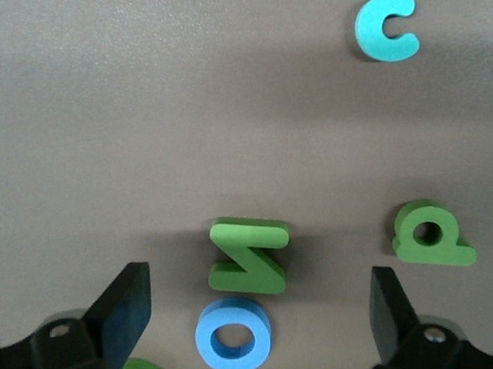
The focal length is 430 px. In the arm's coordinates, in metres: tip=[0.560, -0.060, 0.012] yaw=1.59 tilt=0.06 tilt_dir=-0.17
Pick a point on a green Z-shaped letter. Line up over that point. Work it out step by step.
Green Z-shaped letter: pixel (248, 255)
Where the gripper would land: (262, 275)
Error right in the image: about -0.005 m
Error up in the image: about 0.009 m
Image right, in the arm's axes = (cos(yaw), sin(yaw)) = (cos(1.59), sin(1.59)) = (-0.019, 1.000)
Image up, in the arm's axes = (-sin(yaw), cos(yaw)) = (-1.000, -0.019)
Move = error right * image right + error up * image up = -0.005 * (-0.019, 1.000) + 0.009 * (-1.000, -0.019) = (-0.009, -0.005) m
Goal = tip + move = (0.560, -0.060) + (-0.009, -0.005) = (0.551, -0.065) m
Distance to move = sqrt((-0.009)^2 + (-0.005)^2) = 0.010 m
Lined up before moving (within 0.02 m)? 0.010 < 0.02, so yes
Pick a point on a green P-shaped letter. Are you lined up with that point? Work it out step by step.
Green P-shaped letter: pixel (432, 235)
Where the gripper would land: (262, 275)
Error right in the image: about 0.071 m
Error up in the image: about 0.015 m
Image right, in the arm's axes = (cos(yaw), sin(yaw)) = (cos(1.59), sin(1.59)) = (-0.019, 1.000)
Image up, in the arm's axes = (-sin(yaw), cos(yaw)) = (-1.000, -0.019)
Move = error right * image right + error up * image up = 0.071 * (-0.019, 1.000) + 0.015 * (-1.000, -0.019) = (-0.016, 0.071) m
Goal = tip + move = (0.560, -0.060) + (-0.016, 0.071) = (0.544, 0.011) m
Distance to move = sqrt((-0.016)^2 + 0.071^2) = 0.073 m
Lined up (within 0.02 m)? 0.073 >= 0.02, so no
